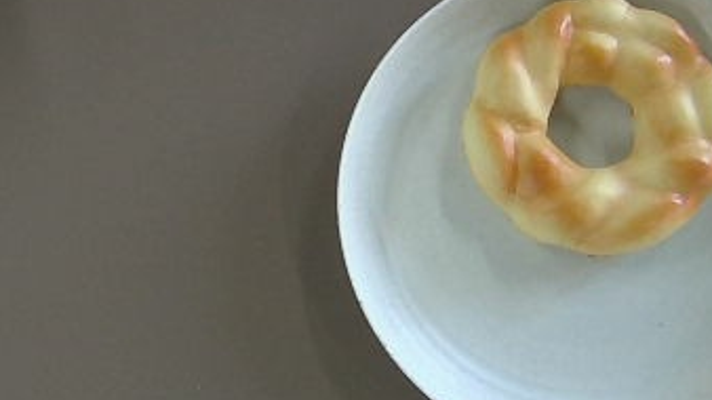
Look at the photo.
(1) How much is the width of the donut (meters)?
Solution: 0.102 meters.
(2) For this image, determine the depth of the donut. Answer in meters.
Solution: 0.391 meters.
